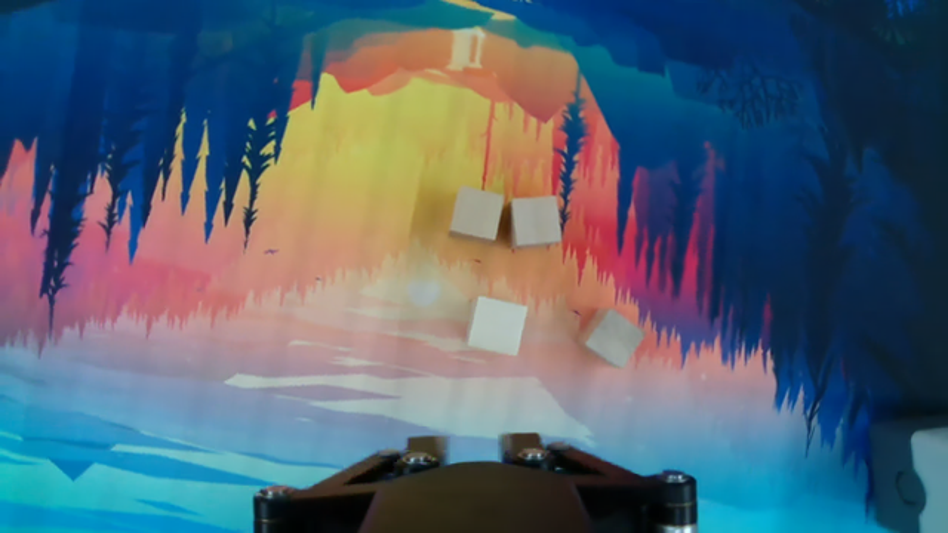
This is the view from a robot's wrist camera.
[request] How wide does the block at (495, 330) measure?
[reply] about 0.031 metres
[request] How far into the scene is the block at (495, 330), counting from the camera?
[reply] about 0.392 metres
